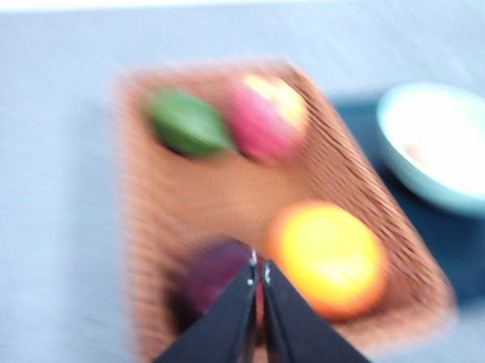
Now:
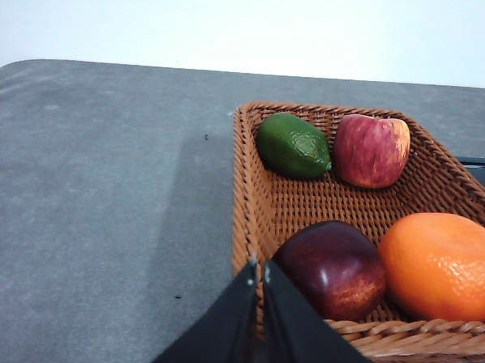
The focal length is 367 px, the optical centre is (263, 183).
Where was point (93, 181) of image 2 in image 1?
out of view
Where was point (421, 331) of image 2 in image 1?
hidden
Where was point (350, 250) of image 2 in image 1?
hidden
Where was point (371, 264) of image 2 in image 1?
hidden
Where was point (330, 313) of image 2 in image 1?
hidden
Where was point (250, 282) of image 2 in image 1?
on the gripper
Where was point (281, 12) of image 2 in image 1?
out of view
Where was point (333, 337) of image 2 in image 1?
on the gripper
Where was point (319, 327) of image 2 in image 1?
on the gripper
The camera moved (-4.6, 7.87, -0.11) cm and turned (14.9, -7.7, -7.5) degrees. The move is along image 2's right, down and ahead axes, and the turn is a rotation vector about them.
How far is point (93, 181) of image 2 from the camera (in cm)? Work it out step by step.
Same point in image 1: out of view, so can't triangulate
Depth by eye ~ 36.4 cm
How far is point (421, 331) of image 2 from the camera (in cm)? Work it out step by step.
Same point in image 1: hidden, so can't triangulate
Depth by eye ~ 17.4 cm
